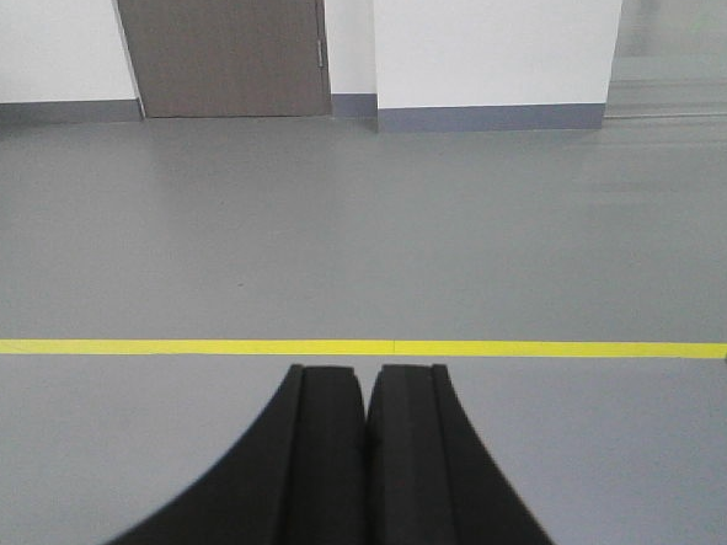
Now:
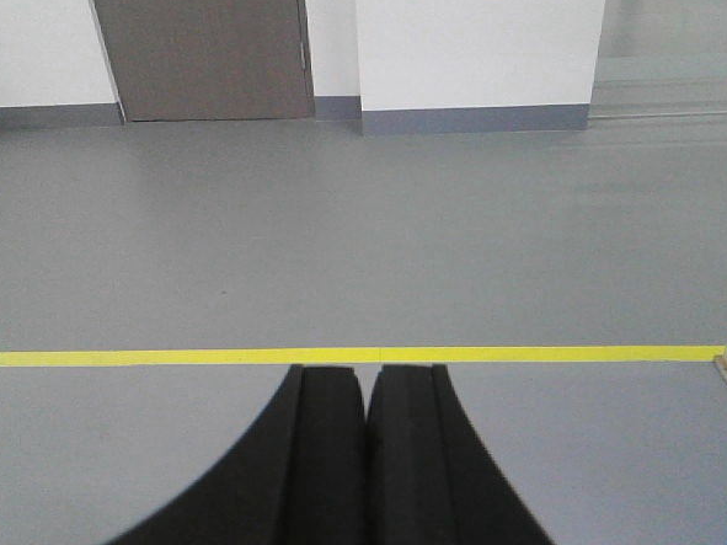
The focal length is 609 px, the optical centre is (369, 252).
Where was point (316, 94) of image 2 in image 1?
[333, 91]
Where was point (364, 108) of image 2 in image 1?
[380, 106]
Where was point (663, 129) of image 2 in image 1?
[680, 129]
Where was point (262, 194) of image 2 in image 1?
[278, 190]
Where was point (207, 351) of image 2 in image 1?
[223, 341]
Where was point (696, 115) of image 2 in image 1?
[714, 115]
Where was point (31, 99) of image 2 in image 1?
[53, 94]
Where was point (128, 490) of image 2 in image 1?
[146, 473]
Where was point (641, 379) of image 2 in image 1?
[653, 375]
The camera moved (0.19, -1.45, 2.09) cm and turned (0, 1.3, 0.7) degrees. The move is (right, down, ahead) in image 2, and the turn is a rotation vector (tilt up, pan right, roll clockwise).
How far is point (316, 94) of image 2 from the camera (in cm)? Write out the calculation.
In image 1: (333, 91)
Lens distortion: small
Corrected for the turn = (333, 91) rotated by (0, -1.3, -0.7) degrees = (317, 91)
Disparity in y = 91 − 94 = -3 px, too small to triangulate
Depth by eye ≈ 281.7 cm
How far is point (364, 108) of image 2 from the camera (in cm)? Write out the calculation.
In image 1: (380, 106)
Lens distortion: small
Corrected for the turn = (380, 106) rotated by (0, -1.3, -0.7) degrees = (364, 106)
Disparity in y = 106 − 108 = -2 px, too small to triangulate
Depth by eye ≈ 259.7 cm
